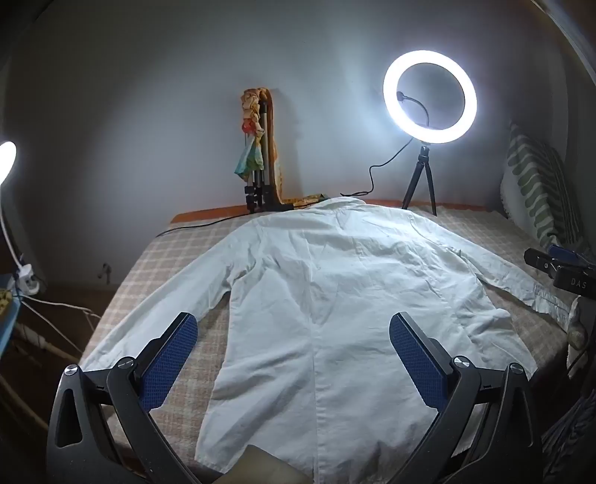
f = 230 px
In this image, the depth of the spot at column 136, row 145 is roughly 0.54 m.
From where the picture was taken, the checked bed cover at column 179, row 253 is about 0.46 m away.
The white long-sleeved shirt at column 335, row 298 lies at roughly 0.33 m from the camera.
